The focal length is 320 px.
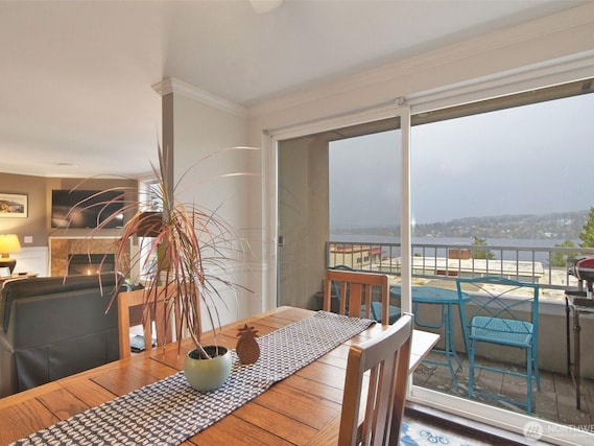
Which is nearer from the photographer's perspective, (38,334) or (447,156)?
(38,334)

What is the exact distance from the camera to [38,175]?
21.1ft

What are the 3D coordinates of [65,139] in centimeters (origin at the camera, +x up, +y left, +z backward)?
(110, 305, -414)

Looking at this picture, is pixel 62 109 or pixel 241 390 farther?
pixel 62 109

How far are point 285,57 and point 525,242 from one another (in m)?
2.10

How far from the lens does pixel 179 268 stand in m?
0.95

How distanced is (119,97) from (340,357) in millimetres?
2881

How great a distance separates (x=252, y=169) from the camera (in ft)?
10.6

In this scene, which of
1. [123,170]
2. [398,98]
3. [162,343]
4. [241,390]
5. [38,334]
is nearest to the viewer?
[241,390]

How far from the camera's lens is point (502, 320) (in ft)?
8.03

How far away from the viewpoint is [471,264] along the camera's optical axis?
8.35 ft

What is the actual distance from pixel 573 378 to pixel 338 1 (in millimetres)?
2694

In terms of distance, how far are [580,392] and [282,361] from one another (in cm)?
208

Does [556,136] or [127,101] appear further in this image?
[127,101]

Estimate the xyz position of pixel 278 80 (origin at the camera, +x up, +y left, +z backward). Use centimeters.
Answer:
(114, 15, -260)

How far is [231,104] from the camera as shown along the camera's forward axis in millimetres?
3039

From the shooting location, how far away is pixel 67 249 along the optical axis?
21.7 ft

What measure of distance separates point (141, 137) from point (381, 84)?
318 cm

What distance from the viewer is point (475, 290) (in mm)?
2540

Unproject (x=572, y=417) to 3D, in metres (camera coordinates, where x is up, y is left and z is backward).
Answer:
(-1.19, -1.68, -2.05)

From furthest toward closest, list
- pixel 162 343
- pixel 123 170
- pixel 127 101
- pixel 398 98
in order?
1. pixel 123 170
2. pixel 127 101
3. pixel 398 98
4. pixel 162 343

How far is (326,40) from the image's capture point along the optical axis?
2018 mm

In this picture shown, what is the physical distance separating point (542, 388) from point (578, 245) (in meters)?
1.00
